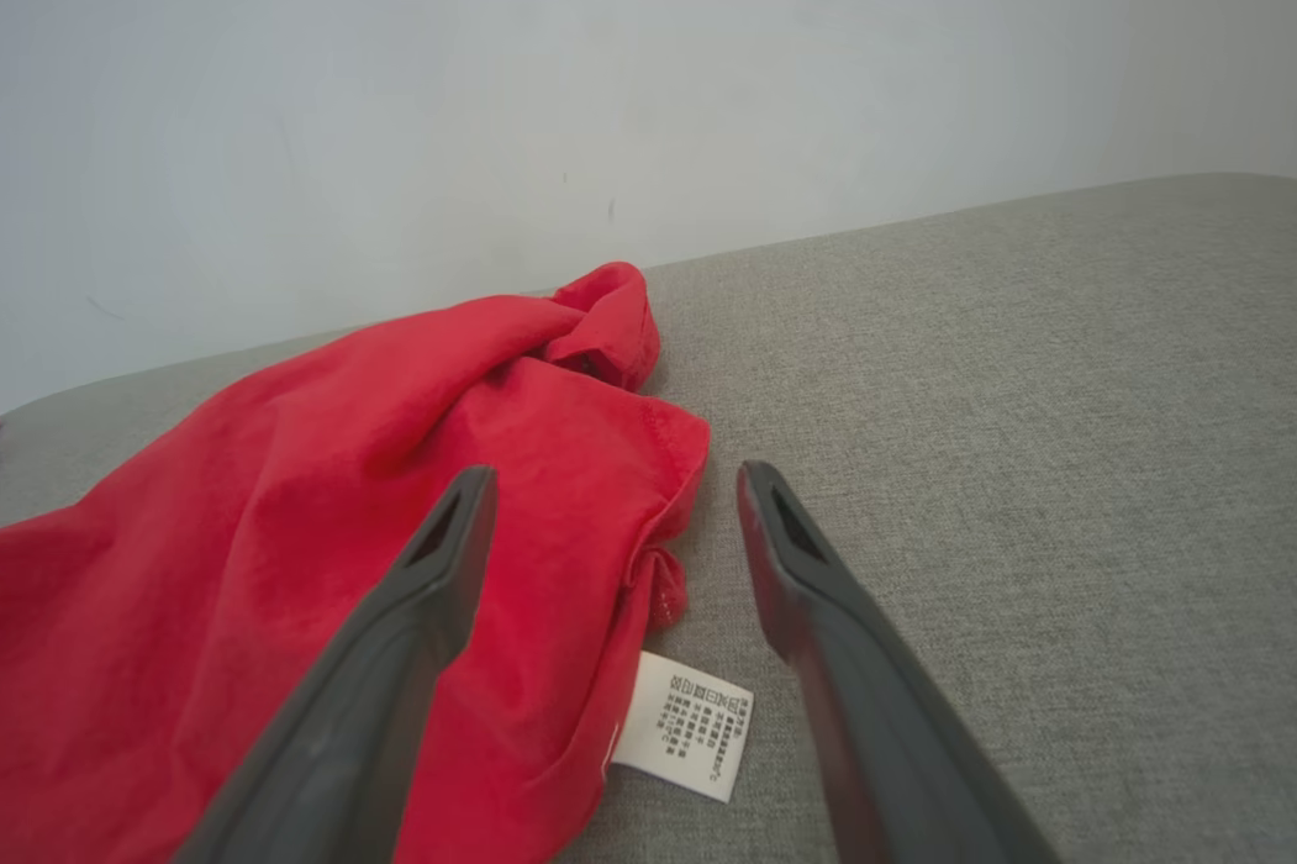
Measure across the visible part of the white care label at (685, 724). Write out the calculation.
True size ≈ 2.6 cm
Edges: (666, 780), (705, 672)
Apparent size = √((705 − 666)² + (780 − 672)²) = 115 px
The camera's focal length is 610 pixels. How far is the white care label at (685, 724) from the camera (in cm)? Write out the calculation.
Distance = focal length × true size ÷ apparent size = 610 × 2.6 ÷ 115 = 13.8 cm
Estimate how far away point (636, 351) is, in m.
0.23
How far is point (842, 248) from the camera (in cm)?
34.7
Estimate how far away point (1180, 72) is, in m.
0.43
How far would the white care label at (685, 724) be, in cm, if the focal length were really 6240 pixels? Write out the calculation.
Distance = focal length × true size ÷ apparent size = 6240 × 2.6 ÷ 115 = 141.1 cm
